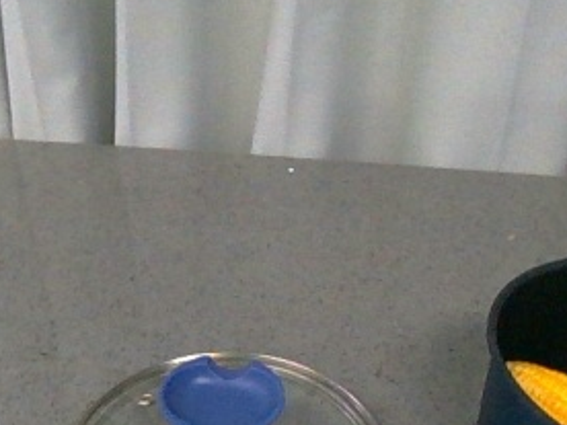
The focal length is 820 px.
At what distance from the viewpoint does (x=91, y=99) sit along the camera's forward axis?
75.4 centimetres

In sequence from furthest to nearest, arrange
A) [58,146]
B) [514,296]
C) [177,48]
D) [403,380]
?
[58,146] > [177,48] > [403,380] > [514,296]

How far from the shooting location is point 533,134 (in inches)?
28.42

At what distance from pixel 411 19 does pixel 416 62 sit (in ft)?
0.118

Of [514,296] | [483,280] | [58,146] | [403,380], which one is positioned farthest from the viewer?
[58,146]

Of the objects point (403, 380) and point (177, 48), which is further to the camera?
point (177, 48)

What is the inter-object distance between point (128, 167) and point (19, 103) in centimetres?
11.5

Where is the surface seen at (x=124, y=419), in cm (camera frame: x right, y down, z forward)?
(-8.7, 11.4, 44.0)

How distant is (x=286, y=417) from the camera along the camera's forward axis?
0.447 metres

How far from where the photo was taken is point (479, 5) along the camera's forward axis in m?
0.662

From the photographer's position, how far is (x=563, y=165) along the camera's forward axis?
2.410ft

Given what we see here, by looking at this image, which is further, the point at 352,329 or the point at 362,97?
the point at 362,97

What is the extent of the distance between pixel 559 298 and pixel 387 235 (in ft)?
0.664

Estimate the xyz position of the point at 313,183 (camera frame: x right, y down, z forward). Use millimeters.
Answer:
(25, -24, 708)

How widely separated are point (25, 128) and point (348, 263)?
0.344 meters

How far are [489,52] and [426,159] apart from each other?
114 millimetres

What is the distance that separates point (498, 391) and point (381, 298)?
185mm

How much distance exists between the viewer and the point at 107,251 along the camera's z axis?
60.2cm

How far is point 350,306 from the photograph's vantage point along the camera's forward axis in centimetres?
54.4

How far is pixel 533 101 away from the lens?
0.707 meters

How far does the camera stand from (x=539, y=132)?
72.0 cm

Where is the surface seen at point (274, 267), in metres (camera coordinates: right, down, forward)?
(-0.007, 0.040, 0.586)
